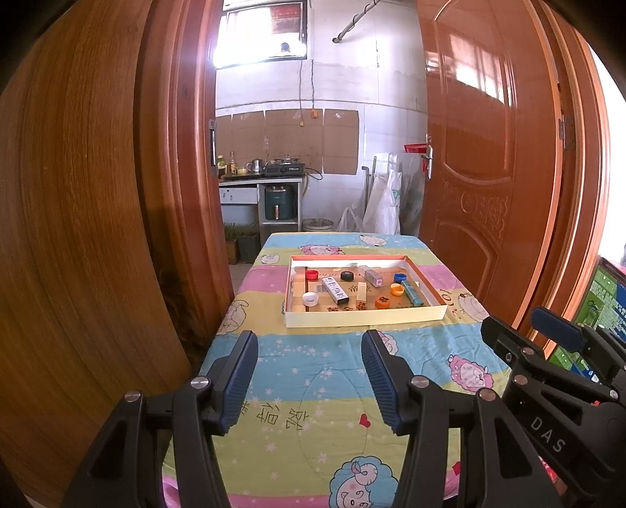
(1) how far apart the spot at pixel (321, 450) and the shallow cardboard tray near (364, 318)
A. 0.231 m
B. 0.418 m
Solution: A
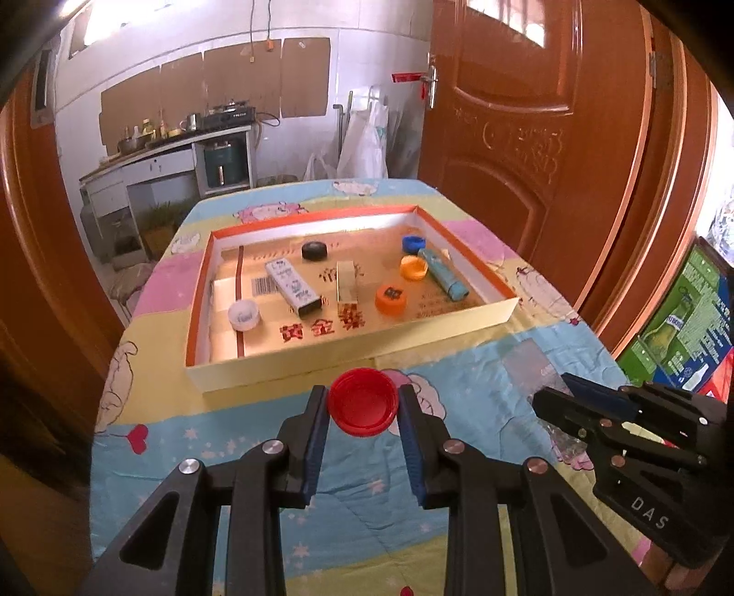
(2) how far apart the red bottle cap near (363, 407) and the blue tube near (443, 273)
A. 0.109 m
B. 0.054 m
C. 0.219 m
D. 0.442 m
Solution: C
